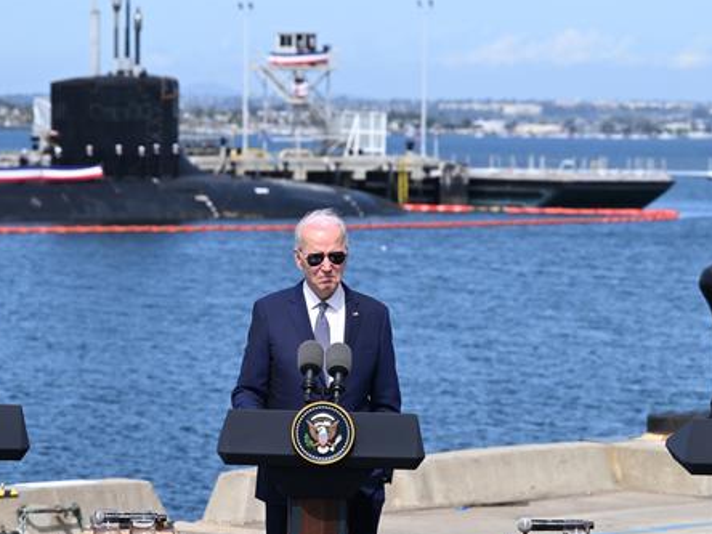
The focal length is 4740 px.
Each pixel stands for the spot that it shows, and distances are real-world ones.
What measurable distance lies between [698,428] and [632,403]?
59920 mm

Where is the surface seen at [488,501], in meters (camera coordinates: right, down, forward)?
(0.83, 1.48, 29.91)

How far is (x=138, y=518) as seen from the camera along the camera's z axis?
17967 millimetres

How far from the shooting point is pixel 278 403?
17469mm

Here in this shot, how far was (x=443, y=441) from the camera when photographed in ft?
204

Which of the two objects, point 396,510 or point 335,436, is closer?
point 335,436

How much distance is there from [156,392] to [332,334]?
5719 centimetres

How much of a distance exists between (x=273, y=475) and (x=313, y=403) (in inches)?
26.8

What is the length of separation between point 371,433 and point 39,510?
10340mm

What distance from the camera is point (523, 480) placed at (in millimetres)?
30505

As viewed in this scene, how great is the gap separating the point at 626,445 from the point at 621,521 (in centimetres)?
388

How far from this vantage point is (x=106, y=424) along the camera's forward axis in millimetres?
65617

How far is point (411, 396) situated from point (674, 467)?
43.3 m

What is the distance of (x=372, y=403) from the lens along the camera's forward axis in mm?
17642

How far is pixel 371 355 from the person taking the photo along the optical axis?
57.1 ft

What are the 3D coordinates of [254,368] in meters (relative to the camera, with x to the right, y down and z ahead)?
(-0.37, 0.37, 17.39)

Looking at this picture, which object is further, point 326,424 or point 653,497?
point 653,497

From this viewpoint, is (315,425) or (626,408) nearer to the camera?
(315,425)

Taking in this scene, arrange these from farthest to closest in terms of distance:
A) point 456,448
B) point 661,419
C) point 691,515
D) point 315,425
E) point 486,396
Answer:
point 486,396 > point 456,448 > point 661,419 > point 691,515 > point 315,425

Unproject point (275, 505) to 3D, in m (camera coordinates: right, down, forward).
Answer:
(-0.29, 0.86, 17.11)

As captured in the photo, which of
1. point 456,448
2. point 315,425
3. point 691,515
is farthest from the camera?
point 456,448

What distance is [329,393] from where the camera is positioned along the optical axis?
1623 centimetres

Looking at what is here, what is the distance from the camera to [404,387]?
77.3 meters
